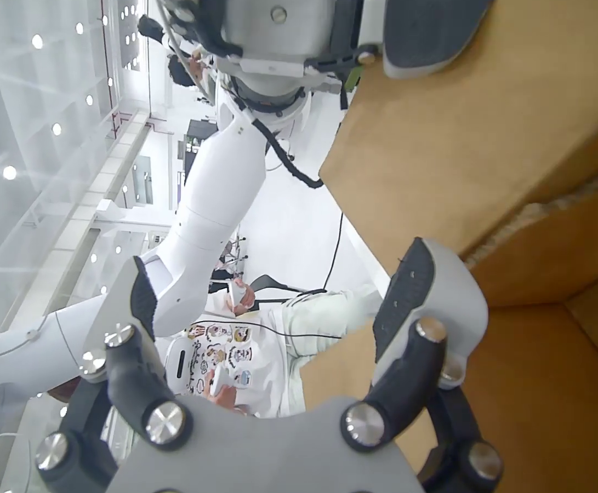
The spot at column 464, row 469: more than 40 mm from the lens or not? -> yes
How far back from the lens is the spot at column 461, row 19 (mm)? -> roughly 101 mm
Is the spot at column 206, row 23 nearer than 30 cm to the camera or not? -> yes
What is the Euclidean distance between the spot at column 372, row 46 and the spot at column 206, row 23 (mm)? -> roughly 81 mm
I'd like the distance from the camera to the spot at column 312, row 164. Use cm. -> roughly 212.3 cm
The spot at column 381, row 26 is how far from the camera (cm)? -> roughly 11.5 cm
